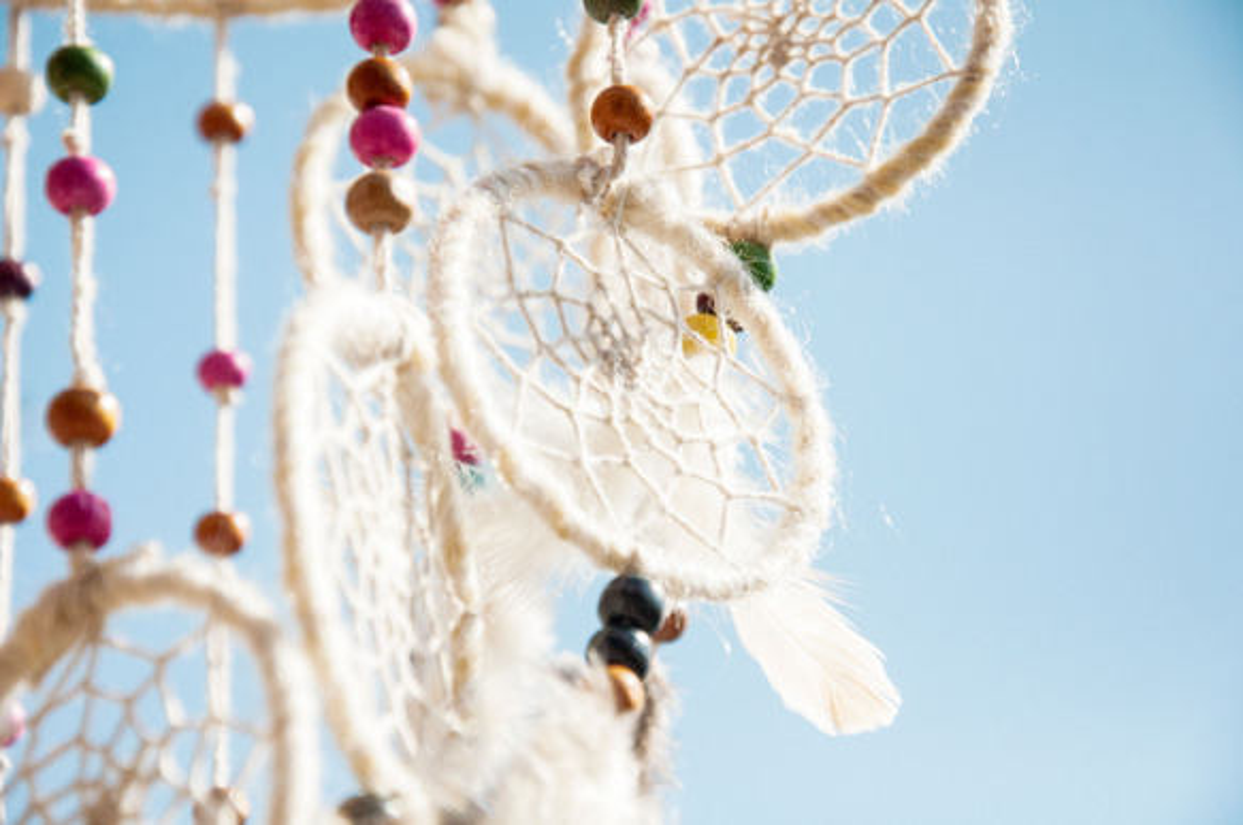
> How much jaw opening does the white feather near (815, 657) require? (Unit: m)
0.021
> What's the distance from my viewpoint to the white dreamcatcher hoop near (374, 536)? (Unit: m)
0.389
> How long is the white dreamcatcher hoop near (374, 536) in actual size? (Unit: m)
0.095
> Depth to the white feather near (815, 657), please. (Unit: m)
0.470
